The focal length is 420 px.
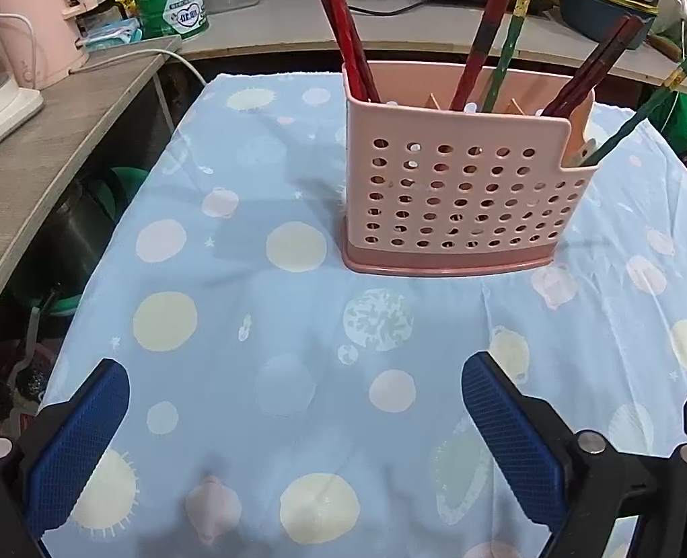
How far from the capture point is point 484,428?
103mm

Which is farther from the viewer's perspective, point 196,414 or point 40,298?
point 40,298

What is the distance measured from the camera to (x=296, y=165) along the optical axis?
0.393m

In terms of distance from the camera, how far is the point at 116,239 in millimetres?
342

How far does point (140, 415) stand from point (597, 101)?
949 millimetres

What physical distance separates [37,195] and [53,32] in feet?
1.163

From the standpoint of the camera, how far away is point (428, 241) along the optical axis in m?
0.295

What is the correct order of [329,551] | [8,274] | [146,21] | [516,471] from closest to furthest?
1. [516,471]
2. [329,551]
3. [8,274]
4. [146,21]

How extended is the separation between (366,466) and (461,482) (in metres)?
0.061

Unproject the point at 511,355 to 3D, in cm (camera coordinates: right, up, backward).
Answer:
(12.1, -5.7, -27.8)

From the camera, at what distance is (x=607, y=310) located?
0.966 feet

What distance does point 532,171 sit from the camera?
241mm

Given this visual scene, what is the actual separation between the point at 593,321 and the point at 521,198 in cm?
12.3

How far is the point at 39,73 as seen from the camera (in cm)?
46.1

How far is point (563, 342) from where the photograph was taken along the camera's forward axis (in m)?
0.281

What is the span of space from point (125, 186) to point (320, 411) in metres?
0.613

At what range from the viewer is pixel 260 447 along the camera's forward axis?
24.2cm

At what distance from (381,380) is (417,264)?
95mm

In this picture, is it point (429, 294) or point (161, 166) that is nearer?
point (429, 294)

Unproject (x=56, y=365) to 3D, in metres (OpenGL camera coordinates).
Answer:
(-0.224, -0.076, -0.268)

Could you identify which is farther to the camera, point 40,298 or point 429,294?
point 40,298

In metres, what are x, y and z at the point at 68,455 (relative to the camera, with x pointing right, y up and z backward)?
(-0.057, -0.040, -0.069)

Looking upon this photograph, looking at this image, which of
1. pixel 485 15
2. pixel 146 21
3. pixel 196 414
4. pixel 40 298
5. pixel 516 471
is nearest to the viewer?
pixel 516 471
